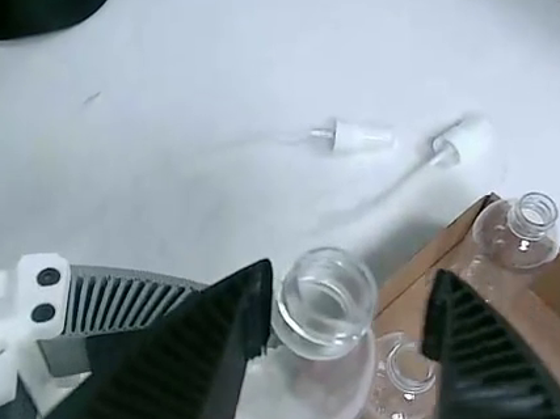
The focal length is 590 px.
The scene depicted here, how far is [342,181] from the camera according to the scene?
40.6 cm

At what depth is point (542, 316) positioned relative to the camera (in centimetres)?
35.7

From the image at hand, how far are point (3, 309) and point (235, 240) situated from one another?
0.226 m

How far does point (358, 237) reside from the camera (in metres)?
0.387

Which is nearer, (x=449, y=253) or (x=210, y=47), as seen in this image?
(x=449, y=253)

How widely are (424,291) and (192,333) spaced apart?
28.0 cm

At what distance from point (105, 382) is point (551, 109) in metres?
0.416

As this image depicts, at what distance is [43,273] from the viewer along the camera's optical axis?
179 millimetres

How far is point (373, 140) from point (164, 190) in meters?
0.150

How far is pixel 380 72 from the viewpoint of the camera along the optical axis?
448 mm

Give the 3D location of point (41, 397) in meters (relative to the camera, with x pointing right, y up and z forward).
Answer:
(-0.067, -0.053, 0.172)

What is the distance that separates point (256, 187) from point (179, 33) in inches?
6.14

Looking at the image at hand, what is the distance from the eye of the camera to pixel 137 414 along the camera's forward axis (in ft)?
0.288

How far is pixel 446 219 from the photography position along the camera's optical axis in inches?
15.37

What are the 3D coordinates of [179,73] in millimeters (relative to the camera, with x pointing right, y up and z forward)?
(-77, 104, 455)

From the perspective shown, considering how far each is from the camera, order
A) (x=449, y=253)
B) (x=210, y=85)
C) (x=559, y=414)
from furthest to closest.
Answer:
(x=210, y=85) → (x=449, y=253) → (x=559, y=414)

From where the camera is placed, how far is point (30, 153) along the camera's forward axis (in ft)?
1.401

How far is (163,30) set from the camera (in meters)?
0.475

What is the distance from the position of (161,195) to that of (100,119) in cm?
8.1

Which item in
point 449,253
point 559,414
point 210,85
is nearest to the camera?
point 559,414

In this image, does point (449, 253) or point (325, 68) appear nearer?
point (449, 253)

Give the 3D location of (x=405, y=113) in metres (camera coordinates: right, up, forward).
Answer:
(0.093, 0.071, 0.430)
